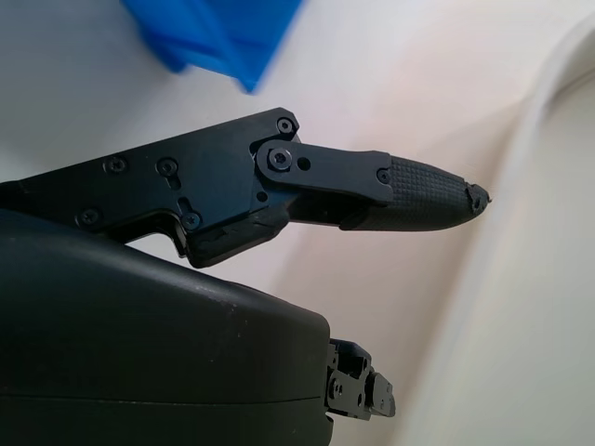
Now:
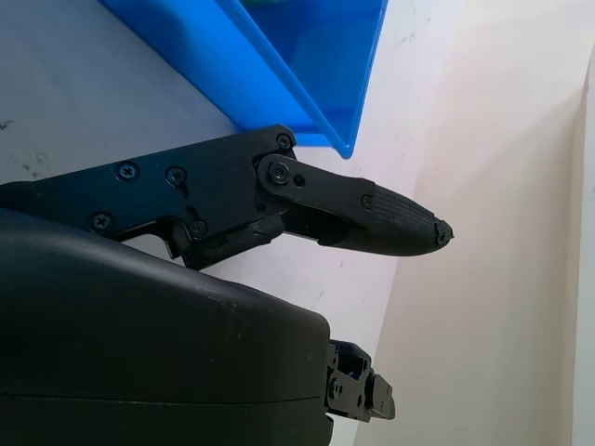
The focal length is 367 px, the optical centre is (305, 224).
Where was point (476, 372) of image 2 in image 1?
[340, 325]
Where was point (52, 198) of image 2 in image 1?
on the gripper
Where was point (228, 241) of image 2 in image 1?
on the gripper
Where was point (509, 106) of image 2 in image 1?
[440, 97]
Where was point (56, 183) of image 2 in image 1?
on the gripper
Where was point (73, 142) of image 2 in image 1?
out of view
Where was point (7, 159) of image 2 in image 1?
out of view
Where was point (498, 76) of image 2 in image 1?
[440, 66]
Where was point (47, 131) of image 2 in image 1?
out of view
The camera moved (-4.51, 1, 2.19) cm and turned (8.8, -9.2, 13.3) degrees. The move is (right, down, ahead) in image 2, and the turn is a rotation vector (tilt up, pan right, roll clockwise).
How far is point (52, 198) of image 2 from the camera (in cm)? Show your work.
Same point in image 1: it moves with the camera, so can't triangulate
Depth by eye ≈ 6.5 cm
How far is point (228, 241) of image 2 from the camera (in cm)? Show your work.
Same point in image 1: it moves with the camera, so can't triangulate
Depth by eye ≈ 8.2 cm
